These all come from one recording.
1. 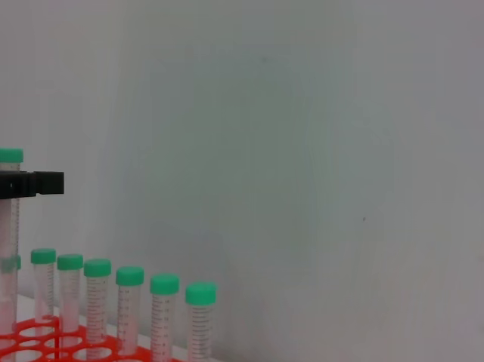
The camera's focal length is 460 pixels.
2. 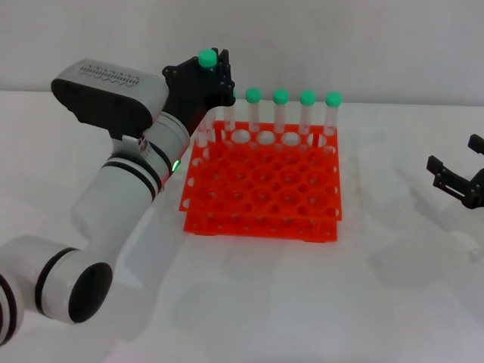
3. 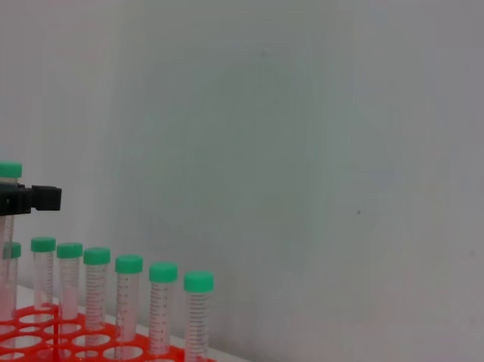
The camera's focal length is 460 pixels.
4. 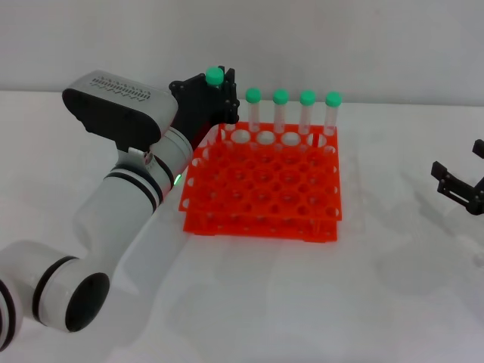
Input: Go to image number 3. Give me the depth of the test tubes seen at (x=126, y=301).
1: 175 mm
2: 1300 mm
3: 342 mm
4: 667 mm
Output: 3
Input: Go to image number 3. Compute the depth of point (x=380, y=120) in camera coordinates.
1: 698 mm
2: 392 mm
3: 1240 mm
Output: 2
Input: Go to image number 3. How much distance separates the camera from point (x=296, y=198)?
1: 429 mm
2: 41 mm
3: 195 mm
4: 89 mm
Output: 1
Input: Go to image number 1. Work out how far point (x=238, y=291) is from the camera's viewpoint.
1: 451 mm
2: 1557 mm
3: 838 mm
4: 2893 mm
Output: 1
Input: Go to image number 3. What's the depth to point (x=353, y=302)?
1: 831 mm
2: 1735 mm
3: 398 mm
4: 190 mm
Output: 3
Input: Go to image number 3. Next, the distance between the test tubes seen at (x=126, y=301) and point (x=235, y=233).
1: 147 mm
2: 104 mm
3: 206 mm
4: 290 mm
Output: 1
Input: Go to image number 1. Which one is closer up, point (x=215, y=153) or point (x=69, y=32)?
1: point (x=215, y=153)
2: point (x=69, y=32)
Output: 1
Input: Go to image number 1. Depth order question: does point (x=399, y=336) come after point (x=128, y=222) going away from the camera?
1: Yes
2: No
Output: 2
